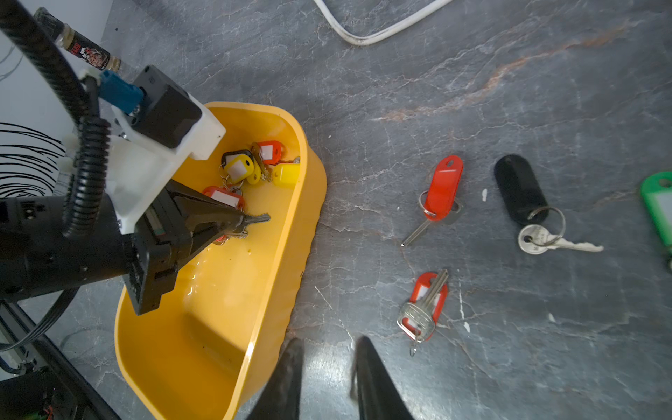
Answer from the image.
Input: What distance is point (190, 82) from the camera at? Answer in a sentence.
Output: Point (190, 82) has a depth from the camera of 35.7 cm.
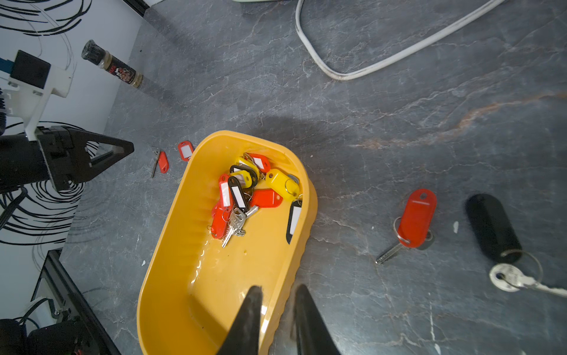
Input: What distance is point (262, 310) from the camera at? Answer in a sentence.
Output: Point (262, 310) has a depth from the camera of 22.1 cm.
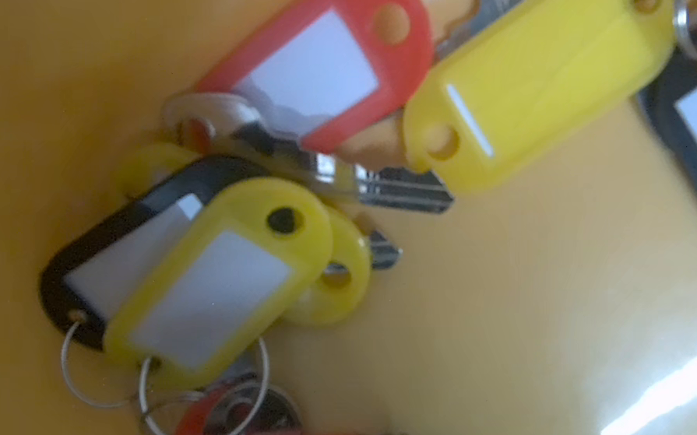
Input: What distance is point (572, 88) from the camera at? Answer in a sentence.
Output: Point (572, 88) has a depth from the camera of 7.9 cm.
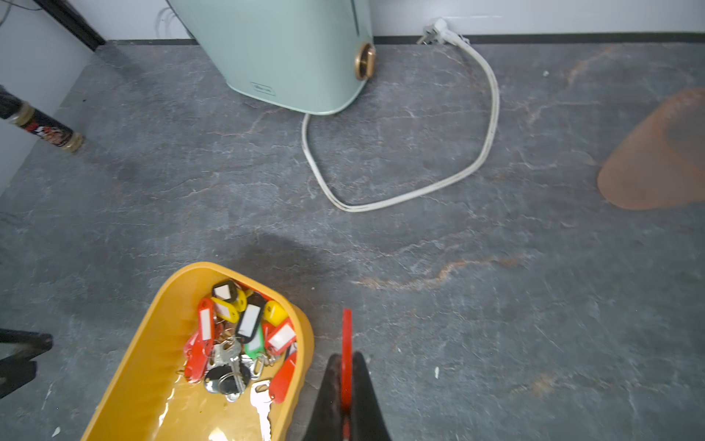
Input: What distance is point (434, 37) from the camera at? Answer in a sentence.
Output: Point (434, 37) has a depth from the camera of 35.6 cm.
